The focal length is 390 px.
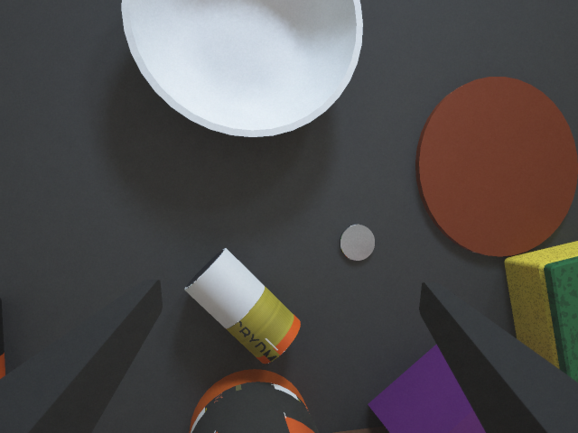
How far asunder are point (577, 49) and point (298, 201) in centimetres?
19.1

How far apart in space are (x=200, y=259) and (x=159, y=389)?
0.065m

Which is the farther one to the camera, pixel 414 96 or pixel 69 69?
pixel 414 96

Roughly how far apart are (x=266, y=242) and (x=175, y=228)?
0.147 ft

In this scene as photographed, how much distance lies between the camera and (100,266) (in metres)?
0.180

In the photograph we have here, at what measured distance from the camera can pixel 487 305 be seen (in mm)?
218

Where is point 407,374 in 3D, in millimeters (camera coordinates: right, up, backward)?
(63, -84, -205)

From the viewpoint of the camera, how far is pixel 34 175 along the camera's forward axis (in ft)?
0.573

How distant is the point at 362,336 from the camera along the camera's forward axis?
0.670 feet

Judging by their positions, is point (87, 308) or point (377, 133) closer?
point (87, 308)

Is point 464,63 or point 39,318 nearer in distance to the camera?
point 39,318

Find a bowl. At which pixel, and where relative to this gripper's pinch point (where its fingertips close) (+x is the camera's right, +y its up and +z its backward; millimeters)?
(246, 59), offset (-21, 102, -63)

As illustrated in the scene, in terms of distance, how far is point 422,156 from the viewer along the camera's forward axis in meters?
0.205

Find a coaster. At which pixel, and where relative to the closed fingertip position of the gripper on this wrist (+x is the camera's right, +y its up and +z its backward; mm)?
[497, 166], offset (114, 53, -89)

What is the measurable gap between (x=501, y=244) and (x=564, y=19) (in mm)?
138

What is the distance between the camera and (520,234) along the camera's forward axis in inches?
8.53

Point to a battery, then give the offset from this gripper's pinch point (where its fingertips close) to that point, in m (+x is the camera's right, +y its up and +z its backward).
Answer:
[244, 307], offset (-0.020, -0.014, -0.042)

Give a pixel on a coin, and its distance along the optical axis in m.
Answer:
(357, 242), 0.201 m

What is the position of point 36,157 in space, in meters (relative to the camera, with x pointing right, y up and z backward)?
(-0.114, 0.027, -0.175)

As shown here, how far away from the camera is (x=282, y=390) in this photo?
17.7 centimetres

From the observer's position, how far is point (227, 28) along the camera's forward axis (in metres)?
0.186
